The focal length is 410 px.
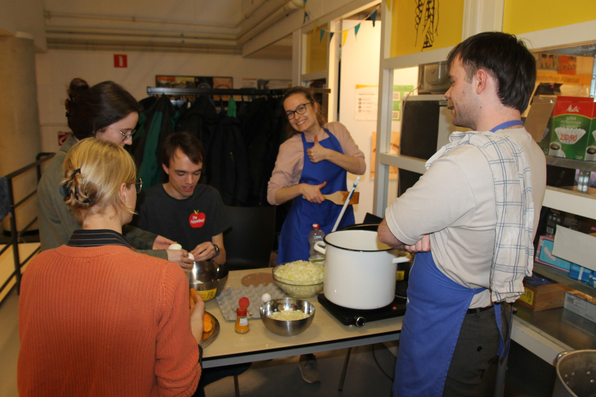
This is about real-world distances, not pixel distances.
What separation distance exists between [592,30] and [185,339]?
58.6 inches

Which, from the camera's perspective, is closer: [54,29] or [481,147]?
[481,147]

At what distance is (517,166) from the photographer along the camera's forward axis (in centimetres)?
107

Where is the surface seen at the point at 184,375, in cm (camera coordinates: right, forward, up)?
(-29, 105, -46)

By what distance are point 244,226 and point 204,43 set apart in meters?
4.43

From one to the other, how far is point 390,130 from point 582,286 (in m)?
1.43

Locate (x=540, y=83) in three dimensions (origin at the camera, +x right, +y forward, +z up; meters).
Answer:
(0.93, 1.57, 0.44)

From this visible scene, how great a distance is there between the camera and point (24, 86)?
4773 millimetres

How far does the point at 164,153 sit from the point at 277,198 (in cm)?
70

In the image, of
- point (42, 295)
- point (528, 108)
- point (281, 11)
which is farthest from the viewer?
point (281, 11)

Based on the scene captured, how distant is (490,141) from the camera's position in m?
1.05

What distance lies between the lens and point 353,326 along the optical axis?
156cm

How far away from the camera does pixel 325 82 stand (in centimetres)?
362

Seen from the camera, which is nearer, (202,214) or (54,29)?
(202,214)

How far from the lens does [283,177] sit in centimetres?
253

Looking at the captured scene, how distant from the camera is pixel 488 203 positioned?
105cm

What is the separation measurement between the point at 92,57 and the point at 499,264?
6676 mm

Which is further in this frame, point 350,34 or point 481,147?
point 350,34

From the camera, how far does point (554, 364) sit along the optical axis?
123 centimetres

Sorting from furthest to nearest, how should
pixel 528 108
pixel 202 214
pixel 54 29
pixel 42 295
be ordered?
1. pixel 54 29
2. pixel 202 214
3. pixel 528 108
4. pixel 42 295

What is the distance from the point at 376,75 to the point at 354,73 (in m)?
0.20

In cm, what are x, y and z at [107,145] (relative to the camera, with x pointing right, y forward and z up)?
(-50, 106, 14)

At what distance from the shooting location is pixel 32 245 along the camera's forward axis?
4.64 m
